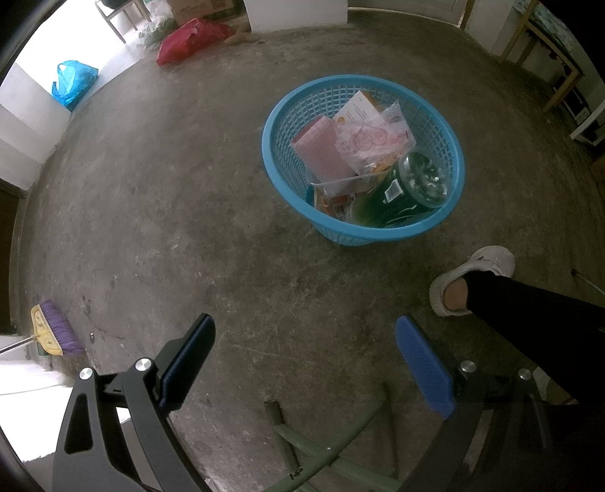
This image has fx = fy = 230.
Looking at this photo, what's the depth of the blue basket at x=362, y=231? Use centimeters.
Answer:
22.3
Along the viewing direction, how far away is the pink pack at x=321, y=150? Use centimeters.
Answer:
30.3
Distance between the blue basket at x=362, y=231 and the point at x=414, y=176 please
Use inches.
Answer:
3.1
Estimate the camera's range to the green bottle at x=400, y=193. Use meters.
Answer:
0.226
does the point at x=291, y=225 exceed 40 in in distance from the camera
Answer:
no
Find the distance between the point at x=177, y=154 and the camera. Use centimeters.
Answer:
52.1
